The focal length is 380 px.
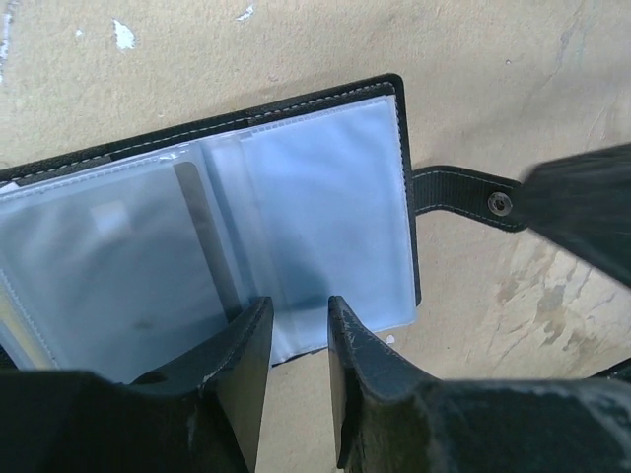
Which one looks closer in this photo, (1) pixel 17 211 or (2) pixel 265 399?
(1) pixel 17 211

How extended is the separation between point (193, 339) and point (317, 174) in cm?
7.2

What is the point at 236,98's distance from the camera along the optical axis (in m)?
0.13

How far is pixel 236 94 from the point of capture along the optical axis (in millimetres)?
126

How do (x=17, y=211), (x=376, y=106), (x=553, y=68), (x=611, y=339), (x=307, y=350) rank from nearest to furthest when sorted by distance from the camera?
(x=17, y=211)
(x=376, y=106)
(x=307, y=350)
(x=553, y=68)
(x=611, y=339)

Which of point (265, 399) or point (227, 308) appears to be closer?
point (227, 308)

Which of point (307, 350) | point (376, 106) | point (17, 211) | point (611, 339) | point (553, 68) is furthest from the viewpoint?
point (611, 339)

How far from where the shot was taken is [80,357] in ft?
0.41

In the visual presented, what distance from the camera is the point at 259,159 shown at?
0.12 m

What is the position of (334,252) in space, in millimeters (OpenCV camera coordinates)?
(5, 5, 144)

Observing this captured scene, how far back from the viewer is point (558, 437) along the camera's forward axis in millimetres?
30

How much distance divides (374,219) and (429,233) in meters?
0.05

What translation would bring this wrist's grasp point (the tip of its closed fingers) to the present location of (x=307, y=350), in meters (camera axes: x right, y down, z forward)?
(0.003, 0.021, 0.010)

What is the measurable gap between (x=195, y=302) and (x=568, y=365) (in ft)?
0.92

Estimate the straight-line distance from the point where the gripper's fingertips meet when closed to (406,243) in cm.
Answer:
4.8

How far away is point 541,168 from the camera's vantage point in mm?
92

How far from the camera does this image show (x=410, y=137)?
0.16 metres

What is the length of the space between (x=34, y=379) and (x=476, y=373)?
9.65 inches

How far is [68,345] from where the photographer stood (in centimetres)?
12.2

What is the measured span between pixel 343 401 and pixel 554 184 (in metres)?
0.07

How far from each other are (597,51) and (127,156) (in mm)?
221

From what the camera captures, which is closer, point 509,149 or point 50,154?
point 50,154

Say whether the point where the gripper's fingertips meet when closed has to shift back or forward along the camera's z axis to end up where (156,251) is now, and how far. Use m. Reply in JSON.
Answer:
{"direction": "back", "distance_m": 0.028}

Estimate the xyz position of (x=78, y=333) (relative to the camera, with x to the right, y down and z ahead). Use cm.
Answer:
(-7.8, 3.0, 12.1)

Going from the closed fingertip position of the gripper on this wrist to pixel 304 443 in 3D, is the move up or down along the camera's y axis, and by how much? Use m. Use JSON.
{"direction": "down", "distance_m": 0.077}

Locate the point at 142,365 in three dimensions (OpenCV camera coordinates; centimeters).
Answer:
(-6.1, 4.3, 13.1)

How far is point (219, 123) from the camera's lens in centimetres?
12.1
